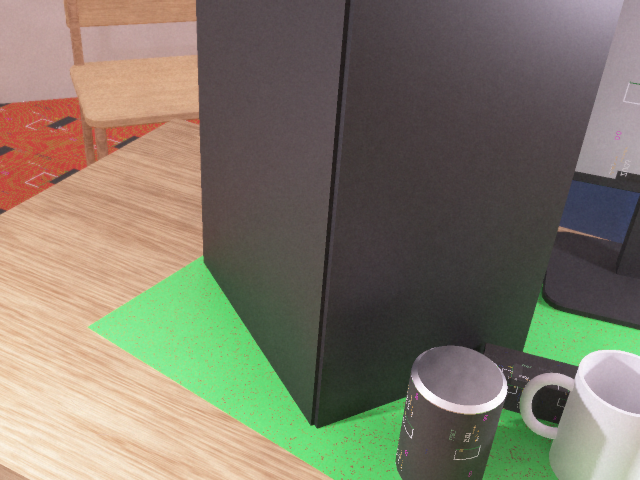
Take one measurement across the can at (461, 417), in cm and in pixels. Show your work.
Physical span ≈ 7.2 cm
Opposite edges: (404, 408), (497, 424)
Apparent span = √((497 - 404)² + (424 - 408)²) = 94 px
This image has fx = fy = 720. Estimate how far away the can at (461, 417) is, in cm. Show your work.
Depth = focal length × physical span / apparent span = 720 × 7.2 / 94 = 55.1 cm
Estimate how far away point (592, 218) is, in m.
1.185
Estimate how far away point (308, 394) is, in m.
0.635
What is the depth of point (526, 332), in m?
0.726
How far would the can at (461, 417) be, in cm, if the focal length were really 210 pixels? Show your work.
Depth = focal length × physical span / apparent span = 210 × 7.2 / 94 = 16.1 cm
